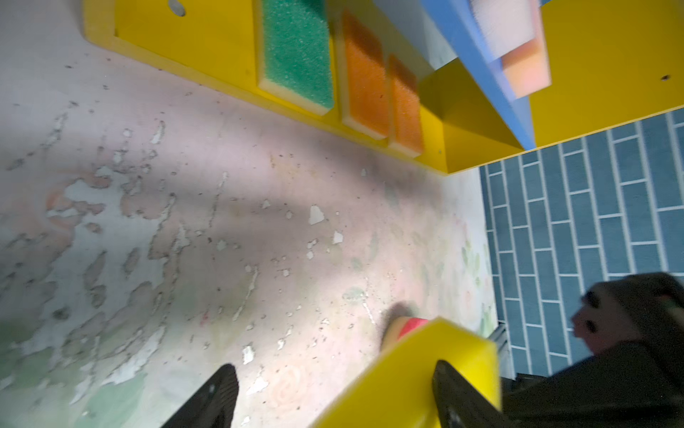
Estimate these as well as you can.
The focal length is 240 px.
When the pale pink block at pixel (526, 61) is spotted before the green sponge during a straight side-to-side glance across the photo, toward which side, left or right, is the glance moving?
left
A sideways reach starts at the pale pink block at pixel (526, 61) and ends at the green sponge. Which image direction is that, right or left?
left
